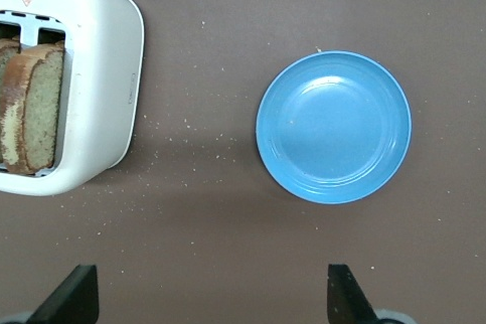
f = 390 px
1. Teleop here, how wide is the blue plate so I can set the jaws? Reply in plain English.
8 inches, roughly.
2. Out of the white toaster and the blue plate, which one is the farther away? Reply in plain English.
The blue plate is further.
